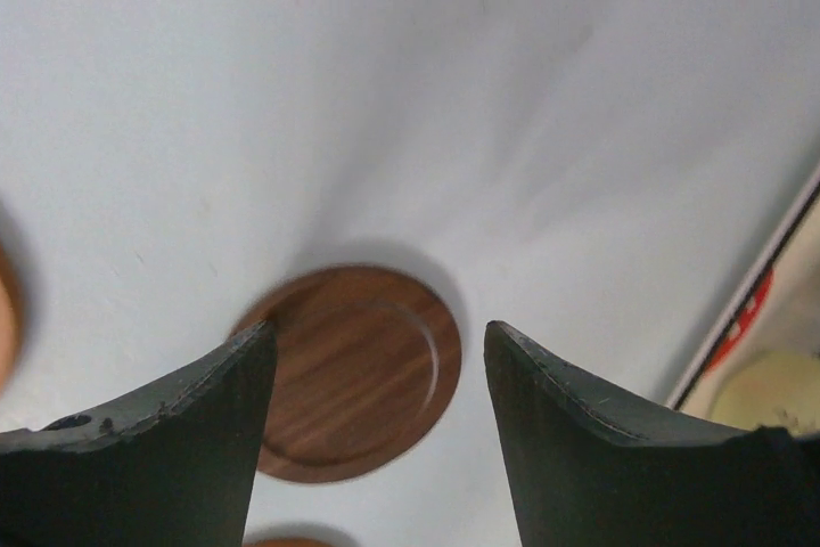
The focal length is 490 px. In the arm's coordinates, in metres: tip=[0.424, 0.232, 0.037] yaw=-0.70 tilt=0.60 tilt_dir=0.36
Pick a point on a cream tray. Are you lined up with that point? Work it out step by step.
Cream tray: pixel (756, 311)
Going straight down, the gripper lands at: (364, 311)
Offset right in the image ≈ 0.202 m
Offset up in the image ≈ -0.034 m
Image right, in the arm's axes = (cos(yaw), sin(yaw)) = (cos(-0.70), sin(-0.70)) = (0.765, -0.644)
Image up, in the arm's axes = (-sin(yaw), cos(yaw)) = (0.644, 0.765)
Move = offset right · image right + offset up · image up = 0.202 · (0.765, -0.644) + (-0.034) · (0.644, 0.765) = (0.133, -0.156) m
Target = tip + move = (0.424, 0.232) + (0.133, -0.156) = (0.557, 0.076) m
Length of the move = √(0.133² + (-0.156)²) = 0.205 m
Lined up (within 0.02 m)? 0.205 ≥ 0.02, so no
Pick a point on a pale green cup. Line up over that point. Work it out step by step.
Pale green cup: pixel (794, 391)
Going straight down, the gripper lands at: (364, 311)
Offset right in the image ≈ 0.199 m
Offset up in the image ≈ -0.060 m
Image right, in the arm's axes = (cos(yaw), sin(yaw)) = (cos(-0.70), sin(-0.70)) = (0.765, -0.644)
Image up, in the arm's axes = (-sin(yaw), cos(yaw)) = (0.644, 0.765)
Move = offset right · image right + offset up · image up = 0.199 · (0.765, -0.644) + (-0.060) · (0.644, 0.765) = (0.114, -0.174) m
Target = tip + move = (0.424, 0.232) + (0.114, -0.174) = (0.538, 0.058) m
Length of the move = √(0.114² + (-0.174)²) = 0.208 m
Lined up to begin with (within 0.02 m)? 0.208 ≥ 0.02, so no
